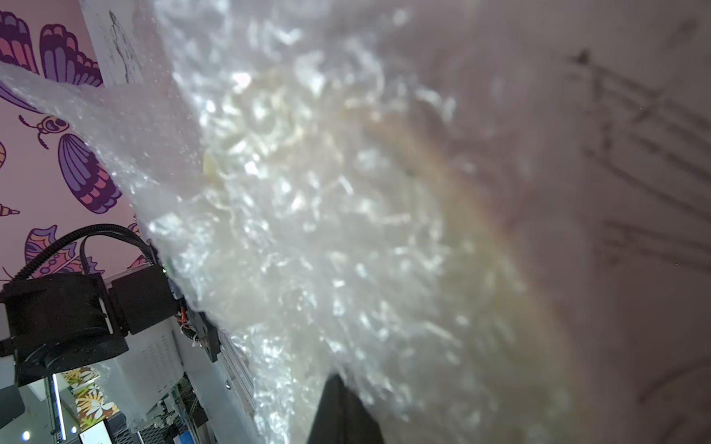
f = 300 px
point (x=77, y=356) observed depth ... 273mm
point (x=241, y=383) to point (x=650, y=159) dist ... 333mm
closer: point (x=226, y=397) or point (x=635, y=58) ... point (x=635, y=58)
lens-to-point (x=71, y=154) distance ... 479mm
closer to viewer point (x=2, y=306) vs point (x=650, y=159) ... point (x=650, y=159)
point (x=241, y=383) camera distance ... 293mm
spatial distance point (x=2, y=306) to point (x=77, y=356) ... 73mm
